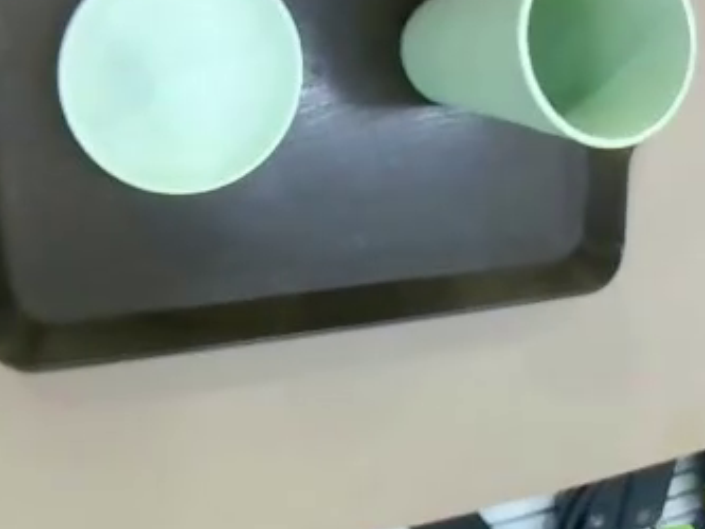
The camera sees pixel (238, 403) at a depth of 48 centimetres.
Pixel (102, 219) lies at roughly 41 centimetres from the camera.
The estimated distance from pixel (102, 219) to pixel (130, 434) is 14 centimetres.
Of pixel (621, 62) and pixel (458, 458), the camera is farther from pixel (458, 458).
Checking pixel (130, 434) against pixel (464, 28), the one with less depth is pixel (464, 28).
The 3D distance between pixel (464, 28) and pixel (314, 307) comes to 19 centimetres.
